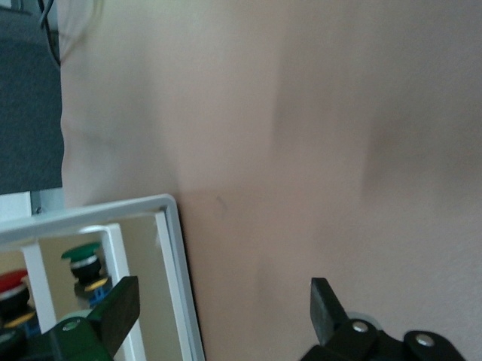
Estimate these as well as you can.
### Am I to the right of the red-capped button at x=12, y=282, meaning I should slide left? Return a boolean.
True

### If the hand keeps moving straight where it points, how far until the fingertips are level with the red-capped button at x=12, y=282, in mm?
About 107 mm, forward only.

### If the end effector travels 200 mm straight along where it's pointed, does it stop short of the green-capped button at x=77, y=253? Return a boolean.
False

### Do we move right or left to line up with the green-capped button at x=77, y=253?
Left, no doubt.

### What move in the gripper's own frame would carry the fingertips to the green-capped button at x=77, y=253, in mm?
You'd move 165 mm left, 25 mm down and 141 mm forward.

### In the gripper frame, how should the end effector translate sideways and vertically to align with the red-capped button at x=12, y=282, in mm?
To center the red-capped button at x=12, y=282 on the tool axis, the gripper moves 209 mm left and 41 mm down.

